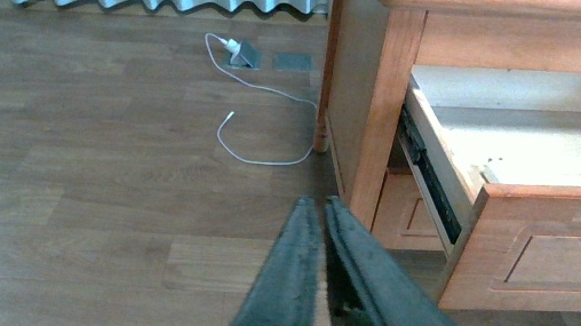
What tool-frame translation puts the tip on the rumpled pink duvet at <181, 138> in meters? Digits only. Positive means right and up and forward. Can't see any rumpled pink duvet
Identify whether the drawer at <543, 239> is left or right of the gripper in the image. right
